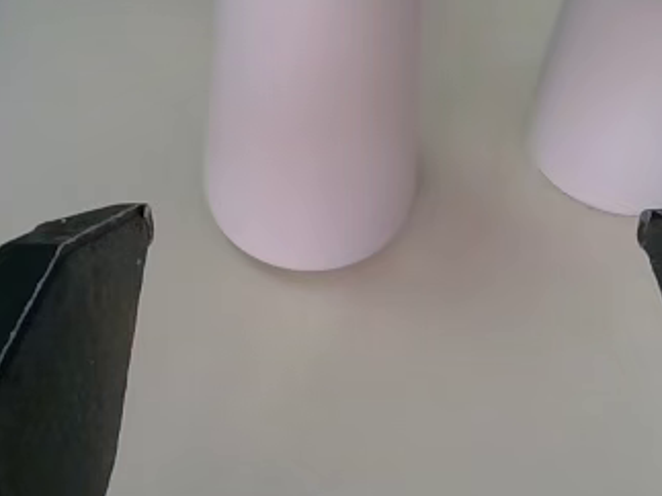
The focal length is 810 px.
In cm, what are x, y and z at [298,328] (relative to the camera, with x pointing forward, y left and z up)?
(28.9, 1.1, -2.8)

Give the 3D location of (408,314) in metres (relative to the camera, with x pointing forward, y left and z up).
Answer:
(0.295, -0.028, -0.023)

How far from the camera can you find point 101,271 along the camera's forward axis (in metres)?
0.084

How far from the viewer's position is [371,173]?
0.896 ft

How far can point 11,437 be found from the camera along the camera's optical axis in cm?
6.4

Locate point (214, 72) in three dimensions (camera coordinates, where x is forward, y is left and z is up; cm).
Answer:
(26.2, 3.8, 5.8)

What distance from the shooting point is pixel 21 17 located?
1.255ft

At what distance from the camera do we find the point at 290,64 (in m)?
0.234

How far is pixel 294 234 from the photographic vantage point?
28.6cm

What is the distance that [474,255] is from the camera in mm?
312

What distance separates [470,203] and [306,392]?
104 millimetres

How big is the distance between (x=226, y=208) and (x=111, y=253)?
0.684ft

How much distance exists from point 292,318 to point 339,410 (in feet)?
0.123

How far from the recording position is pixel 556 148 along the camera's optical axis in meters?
0.321

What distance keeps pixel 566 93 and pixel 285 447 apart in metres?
0.163

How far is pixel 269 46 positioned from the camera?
23.3cm
